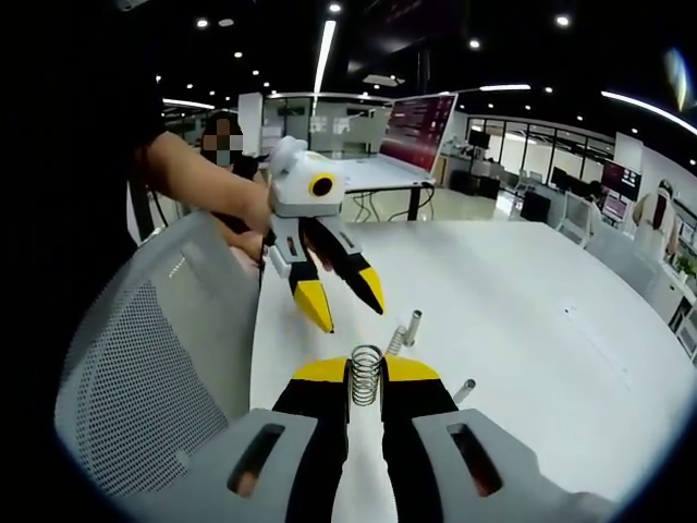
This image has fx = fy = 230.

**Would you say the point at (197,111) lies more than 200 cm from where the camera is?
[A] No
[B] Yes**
B

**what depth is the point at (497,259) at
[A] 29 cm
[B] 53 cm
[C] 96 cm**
B

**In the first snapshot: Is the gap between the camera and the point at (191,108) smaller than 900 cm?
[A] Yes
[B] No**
A

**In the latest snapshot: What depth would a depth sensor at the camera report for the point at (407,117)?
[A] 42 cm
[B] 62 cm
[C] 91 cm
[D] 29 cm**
B

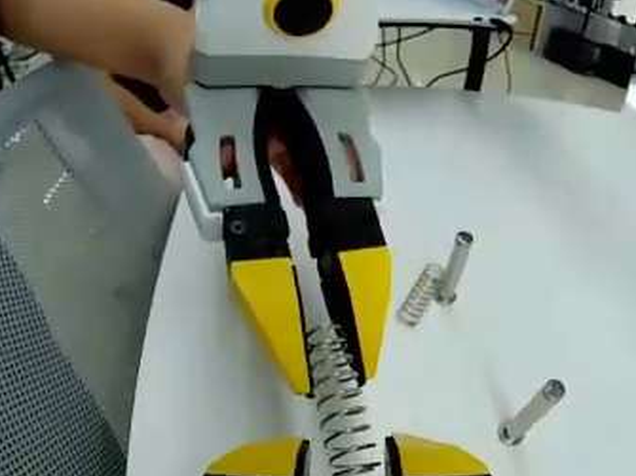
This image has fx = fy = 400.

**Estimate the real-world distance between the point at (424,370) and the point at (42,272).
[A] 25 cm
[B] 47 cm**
A

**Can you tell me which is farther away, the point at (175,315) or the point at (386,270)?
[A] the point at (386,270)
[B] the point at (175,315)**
B

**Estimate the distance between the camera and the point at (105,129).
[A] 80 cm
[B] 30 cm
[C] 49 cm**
B

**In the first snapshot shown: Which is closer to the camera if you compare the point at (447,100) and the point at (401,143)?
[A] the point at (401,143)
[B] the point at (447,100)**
B

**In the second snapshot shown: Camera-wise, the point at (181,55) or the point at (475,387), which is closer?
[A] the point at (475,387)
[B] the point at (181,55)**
B

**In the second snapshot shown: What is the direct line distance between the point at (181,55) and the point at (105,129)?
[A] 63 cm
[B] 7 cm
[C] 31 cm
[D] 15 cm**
D

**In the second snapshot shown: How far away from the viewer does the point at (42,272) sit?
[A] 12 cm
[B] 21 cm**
B

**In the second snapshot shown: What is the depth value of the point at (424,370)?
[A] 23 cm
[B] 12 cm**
A

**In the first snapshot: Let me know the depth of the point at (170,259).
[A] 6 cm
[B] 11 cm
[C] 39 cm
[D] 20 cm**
D

